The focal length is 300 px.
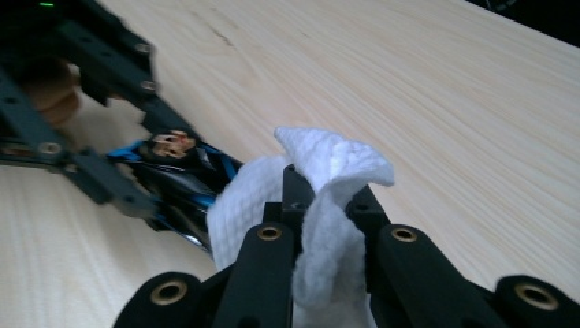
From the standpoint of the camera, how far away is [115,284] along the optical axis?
0.158 meters

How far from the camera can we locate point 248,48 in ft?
1.023

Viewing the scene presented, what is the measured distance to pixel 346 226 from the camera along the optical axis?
2.82 inches

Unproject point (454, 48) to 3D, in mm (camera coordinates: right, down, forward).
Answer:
(186, -130, 332)

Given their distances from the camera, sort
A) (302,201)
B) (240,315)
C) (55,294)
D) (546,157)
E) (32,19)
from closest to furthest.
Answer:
(240,315), (302,201), (32,19), (55,294), (546,157)

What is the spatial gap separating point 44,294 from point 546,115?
0.391 meters

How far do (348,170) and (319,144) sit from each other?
1.2 centimetres

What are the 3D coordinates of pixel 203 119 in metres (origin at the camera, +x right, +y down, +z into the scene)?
(-0.070, -0.036, 0.241)

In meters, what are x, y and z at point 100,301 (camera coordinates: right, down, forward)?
(-0.098, 0.071, 0.153)

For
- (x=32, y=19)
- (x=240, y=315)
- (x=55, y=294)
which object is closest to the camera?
(x=240, y=315)

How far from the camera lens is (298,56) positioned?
1.005 feet

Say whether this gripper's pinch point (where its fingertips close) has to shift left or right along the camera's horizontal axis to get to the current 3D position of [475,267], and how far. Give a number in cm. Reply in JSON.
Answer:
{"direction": "right", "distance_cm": 10.1}

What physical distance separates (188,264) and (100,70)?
0.111 metres

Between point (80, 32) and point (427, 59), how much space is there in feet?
1.001

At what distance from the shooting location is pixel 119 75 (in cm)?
14.4

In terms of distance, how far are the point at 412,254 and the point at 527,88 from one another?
1.064 feet

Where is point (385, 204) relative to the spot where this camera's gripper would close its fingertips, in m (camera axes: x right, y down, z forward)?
(0.055, 0.021, 0.086)

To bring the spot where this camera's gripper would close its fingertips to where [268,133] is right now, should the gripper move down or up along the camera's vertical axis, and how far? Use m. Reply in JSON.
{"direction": "up", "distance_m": 0.031}

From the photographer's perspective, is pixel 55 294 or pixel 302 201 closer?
pixel 302 201

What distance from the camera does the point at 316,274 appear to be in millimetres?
69

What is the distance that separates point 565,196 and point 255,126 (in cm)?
23.1

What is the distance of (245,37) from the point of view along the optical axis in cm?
32.5

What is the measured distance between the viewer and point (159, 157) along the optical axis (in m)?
0.138

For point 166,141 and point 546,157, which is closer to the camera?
point 166,141

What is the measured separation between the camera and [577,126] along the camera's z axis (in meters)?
0.258

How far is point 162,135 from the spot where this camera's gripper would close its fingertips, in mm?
79

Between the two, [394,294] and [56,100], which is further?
[56,100]
